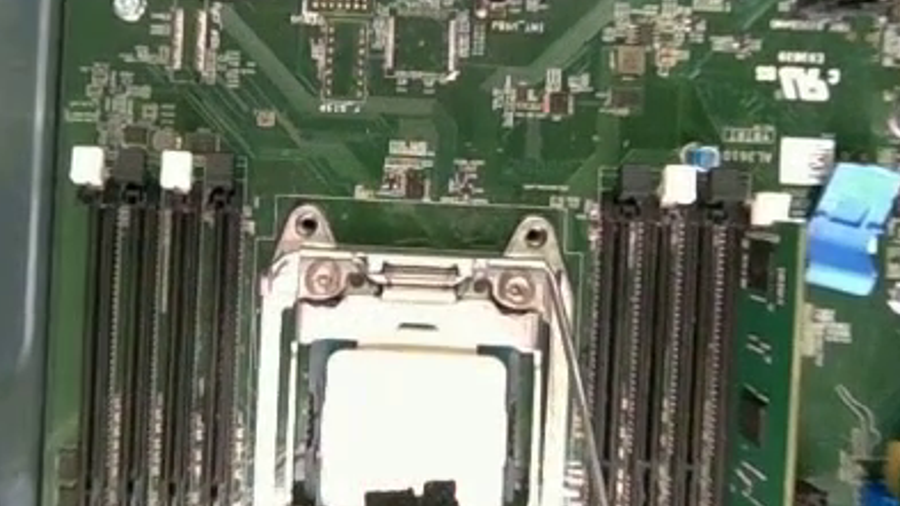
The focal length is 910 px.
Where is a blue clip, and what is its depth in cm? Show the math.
Pixel: (857, 204)
Opposite edges: (833, 290), (866, 166)
Apparent size = √((866 − 833)² + (290 − 166)²) = 128 px
Physical size ≈ 3.0 cm
Distance from the camera = focal length × physical size ÷ apparent size = 910 × 3.0 ÷ 128 = 21.3 cm
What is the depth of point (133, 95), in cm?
22.4
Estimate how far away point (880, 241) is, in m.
0.222
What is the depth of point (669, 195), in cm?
20.5
